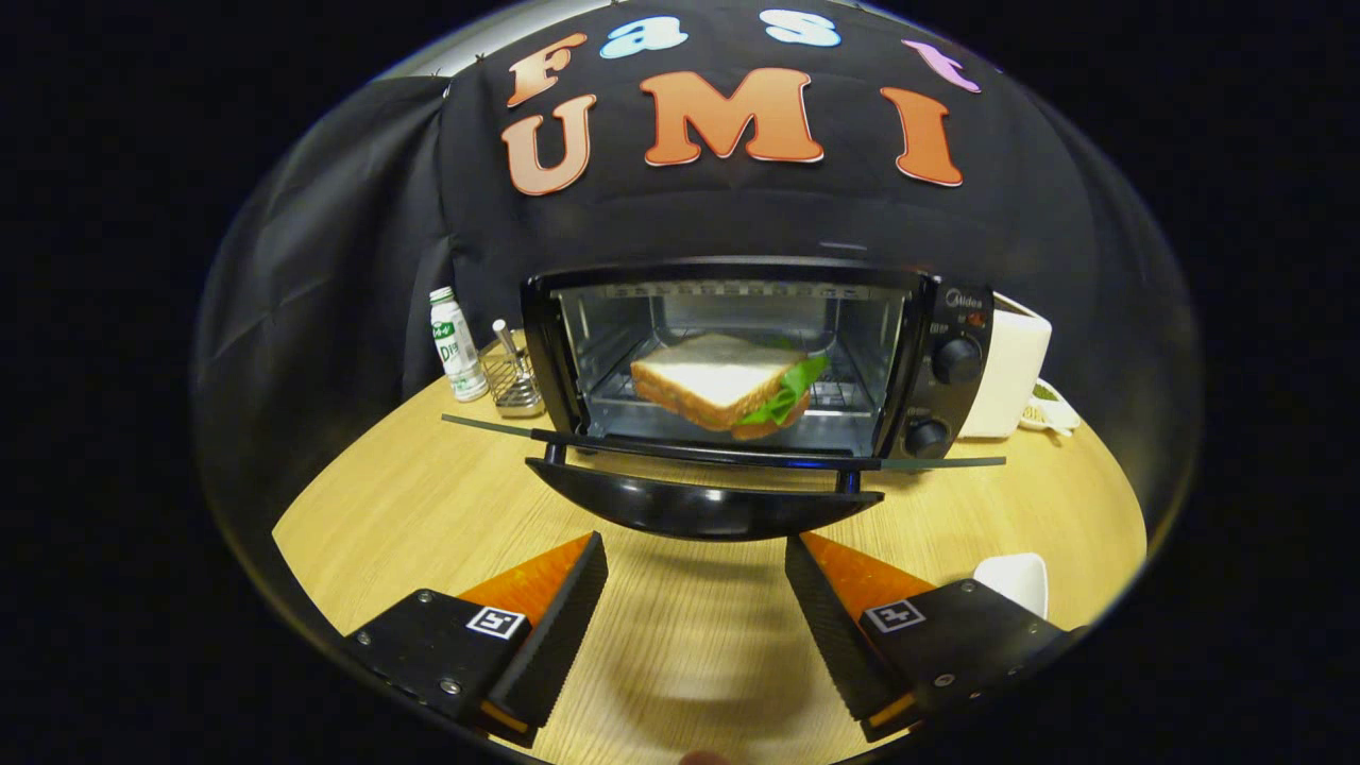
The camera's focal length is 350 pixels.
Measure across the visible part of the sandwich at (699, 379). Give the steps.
Actual size: about 12.8 cm
Endpoints: (631, 365), (808, 403)
Size in the image = sqrt((808 - 631)^2 + (403 - 365)^2) = 181 px
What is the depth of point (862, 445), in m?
0.243
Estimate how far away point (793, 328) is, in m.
0.384
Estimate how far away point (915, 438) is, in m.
0.202
